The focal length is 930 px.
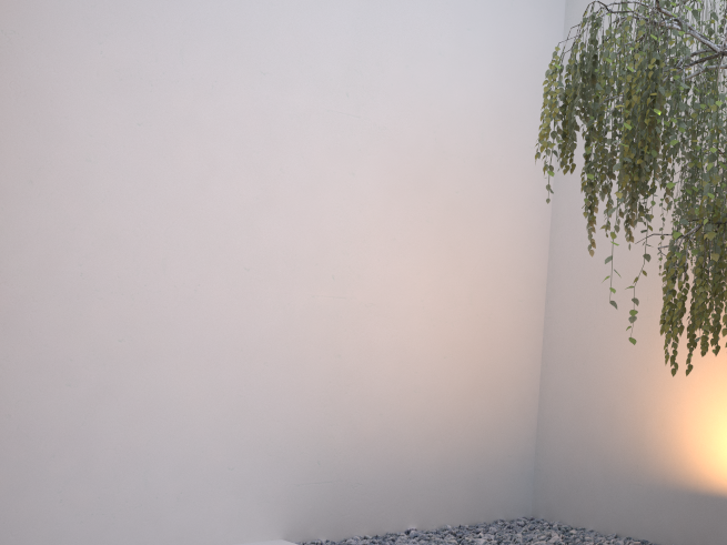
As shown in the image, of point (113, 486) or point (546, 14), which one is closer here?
point (113, 486)

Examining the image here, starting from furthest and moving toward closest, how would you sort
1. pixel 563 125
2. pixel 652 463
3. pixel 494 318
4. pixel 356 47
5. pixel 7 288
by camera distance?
pixel 494 318 → pixel 356 47 → pixel 652 463 → pixel 7 288 → pixel 563 125

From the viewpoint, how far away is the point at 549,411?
5.24m

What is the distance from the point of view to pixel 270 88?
461cm

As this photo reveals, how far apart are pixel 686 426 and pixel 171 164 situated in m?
2.58

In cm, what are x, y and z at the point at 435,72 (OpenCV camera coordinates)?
(35, -104, 507)

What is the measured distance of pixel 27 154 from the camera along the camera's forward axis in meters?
4.13

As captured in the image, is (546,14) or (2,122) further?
(546,14)

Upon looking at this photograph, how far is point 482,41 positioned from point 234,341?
2.07 metres

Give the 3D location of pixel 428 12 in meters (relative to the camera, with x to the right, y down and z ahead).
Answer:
(0.31, -1.33, 5.06)

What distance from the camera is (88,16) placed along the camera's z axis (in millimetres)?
4258

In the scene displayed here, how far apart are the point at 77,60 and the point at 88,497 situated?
170cm

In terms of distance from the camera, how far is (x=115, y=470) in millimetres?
4212

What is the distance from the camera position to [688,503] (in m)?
4.28

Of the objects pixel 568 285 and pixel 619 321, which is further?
pixel 568 285

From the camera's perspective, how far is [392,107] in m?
4.93

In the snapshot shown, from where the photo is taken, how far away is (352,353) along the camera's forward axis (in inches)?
187

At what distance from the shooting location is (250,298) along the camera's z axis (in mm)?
4521

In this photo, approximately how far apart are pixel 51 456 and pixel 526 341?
237cm

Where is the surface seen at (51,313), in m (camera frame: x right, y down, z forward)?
(-1.12, 0.17, 4.13)

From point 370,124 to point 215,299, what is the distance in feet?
3.71

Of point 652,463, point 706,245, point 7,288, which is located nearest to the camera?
point 706,245

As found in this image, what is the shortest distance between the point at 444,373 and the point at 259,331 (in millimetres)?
1011
